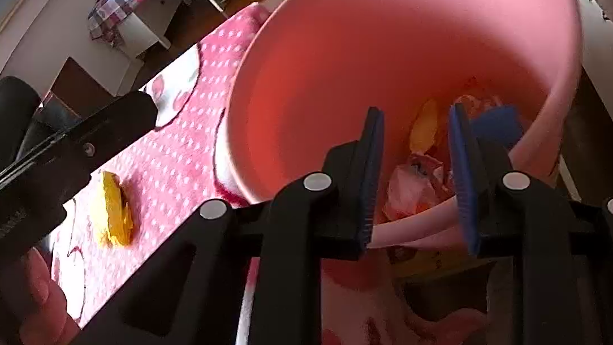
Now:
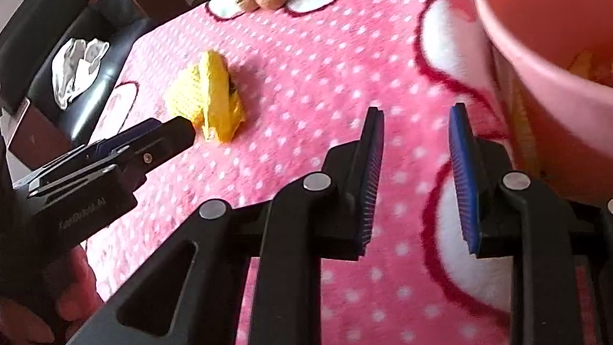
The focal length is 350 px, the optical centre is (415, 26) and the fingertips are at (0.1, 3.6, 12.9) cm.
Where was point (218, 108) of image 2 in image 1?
[114, 221]
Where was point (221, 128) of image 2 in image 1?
[119, 236]
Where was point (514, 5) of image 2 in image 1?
[312, 92]
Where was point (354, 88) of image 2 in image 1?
[185, 197]
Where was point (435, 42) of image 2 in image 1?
[221, 155]
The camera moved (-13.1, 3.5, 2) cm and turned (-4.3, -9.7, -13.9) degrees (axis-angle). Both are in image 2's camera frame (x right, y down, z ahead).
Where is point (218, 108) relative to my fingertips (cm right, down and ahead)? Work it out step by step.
In image 1: (114, 221)
Lens distortion: too large to triangulate
Estimated depth ~ 23.6 cm
Right of the camera ~ -15.4 cm
Down from the camera ~ 6.4 cm
From the fingertips = (right, down, depth) - fingertips = (-15.4, 6.4, 23.6) - (0.1, 3.6, 12.9) = (-15.5, 2.8, 10.7) cm
Is that point where the fingertips would close? no
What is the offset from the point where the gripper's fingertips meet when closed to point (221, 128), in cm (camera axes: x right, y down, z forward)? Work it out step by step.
In image 1: (119, 236)
Lens distortion: too large to triangulate
Estimated depth ~ 22.9 cm
Right of the camera ~ -14.8 cm
Down from the camera ~ 7.8 cm
From the fingertips = (right, down, depth) - fingertips = (-14.8, 7.8, 22.9) - (0.1, 3.6, 12.9) = (-14.9, 4.2, 10.0) cm
Is that point where the fingertips would close? no
